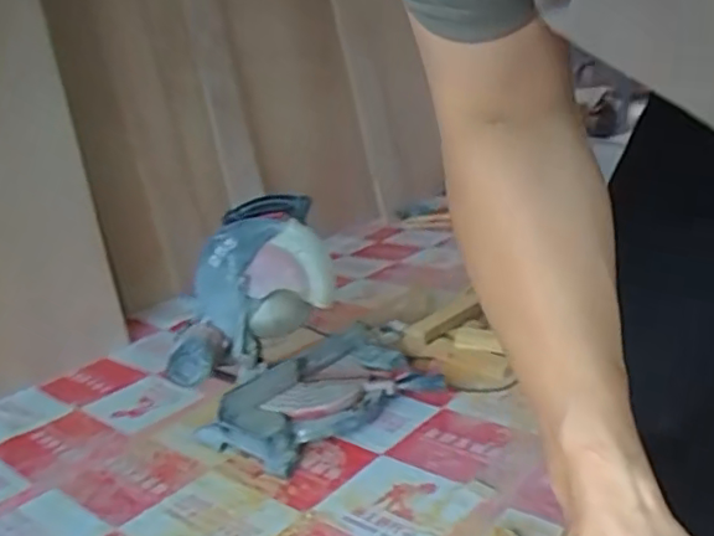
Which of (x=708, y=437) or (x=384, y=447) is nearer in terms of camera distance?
(x=708, y=437)

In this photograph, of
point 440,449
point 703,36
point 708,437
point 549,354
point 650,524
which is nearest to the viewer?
point 703,36

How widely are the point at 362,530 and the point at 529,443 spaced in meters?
0.351

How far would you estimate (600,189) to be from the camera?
41.1 centimetres

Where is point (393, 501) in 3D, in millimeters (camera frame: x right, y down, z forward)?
(61, 390, 1156)

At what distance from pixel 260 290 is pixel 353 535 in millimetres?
505

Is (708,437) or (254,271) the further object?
(254,271)

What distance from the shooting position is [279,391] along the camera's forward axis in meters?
1.402

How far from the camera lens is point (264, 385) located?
1403 millimetres

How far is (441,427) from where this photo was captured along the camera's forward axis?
135.9cm

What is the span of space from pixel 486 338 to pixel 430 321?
14.2 centimetres

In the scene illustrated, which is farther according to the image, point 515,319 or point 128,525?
point 128,525

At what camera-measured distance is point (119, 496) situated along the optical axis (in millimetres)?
1254

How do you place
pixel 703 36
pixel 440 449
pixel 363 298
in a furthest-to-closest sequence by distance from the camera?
pixel 363 298 → pixel 440 449 → pixel 703 36

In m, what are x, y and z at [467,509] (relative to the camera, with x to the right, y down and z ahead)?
(0.177, 0.384, 1.103)

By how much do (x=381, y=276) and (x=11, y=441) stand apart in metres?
1.200

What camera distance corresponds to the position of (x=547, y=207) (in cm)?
39.2

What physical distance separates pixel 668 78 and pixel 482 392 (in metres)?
1.199

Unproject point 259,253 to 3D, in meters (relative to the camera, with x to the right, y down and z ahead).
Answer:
(-0.195, -0.029, 1.383)

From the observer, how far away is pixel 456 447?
1.290 meters

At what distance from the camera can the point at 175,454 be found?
1.347 metres

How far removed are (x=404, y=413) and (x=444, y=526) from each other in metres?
0.347

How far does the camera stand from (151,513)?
119.3cm
